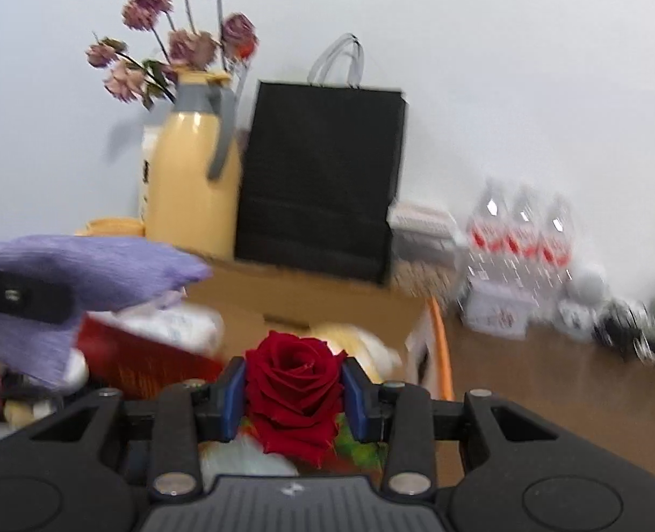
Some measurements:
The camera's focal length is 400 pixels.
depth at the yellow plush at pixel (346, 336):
29.3 cm.
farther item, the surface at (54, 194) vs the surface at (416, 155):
The surface at (54, 194).
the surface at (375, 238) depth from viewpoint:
60.7 cm.
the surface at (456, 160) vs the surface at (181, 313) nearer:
The surface at (181, 313).
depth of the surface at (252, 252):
67.3 cm.
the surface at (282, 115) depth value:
62.4 cm.
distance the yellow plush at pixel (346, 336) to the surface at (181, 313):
16.7 cm.
